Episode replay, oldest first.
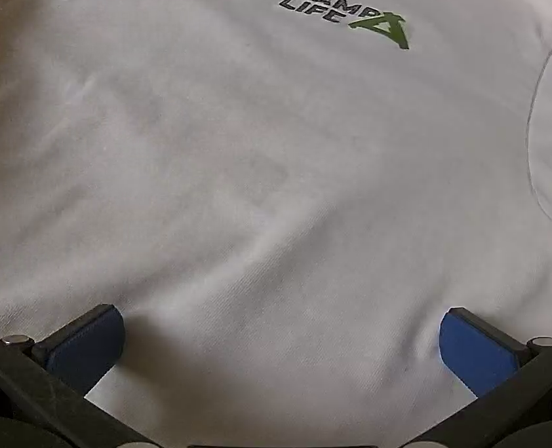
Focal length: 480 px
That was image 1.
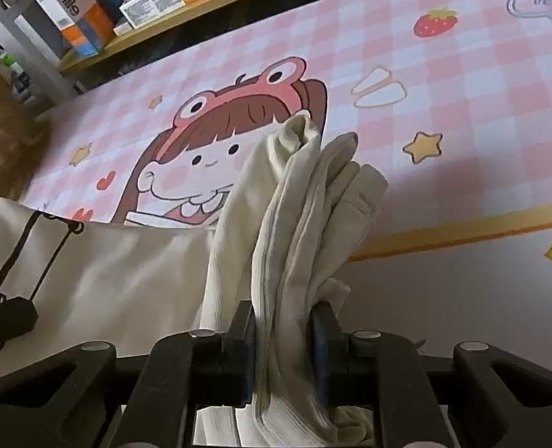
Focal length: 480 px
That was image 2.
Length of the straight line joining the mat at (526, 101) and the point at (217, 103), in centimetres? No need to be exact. 27 centimetres
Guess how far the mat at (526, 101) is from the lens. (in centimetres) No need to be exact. 26 centimetres
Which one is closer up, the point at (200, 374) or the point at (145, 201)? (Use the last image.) The point at (200, 374)
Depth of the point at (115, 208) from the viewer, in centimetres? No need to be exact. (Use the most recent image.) 41 centimetres
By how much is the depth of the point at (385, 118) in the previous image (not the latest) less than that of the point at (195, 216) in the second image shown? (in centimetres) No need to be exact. 14 centimetres
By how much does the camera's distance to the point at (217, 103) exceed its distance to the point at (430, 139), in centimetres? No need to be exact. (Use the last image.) 15 centimetres
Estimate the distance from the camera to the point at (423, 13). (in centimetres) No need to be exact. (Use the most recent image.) 37 centimetres
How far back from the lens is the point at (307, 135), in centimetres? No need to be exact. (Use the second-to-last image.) 20 centimetres
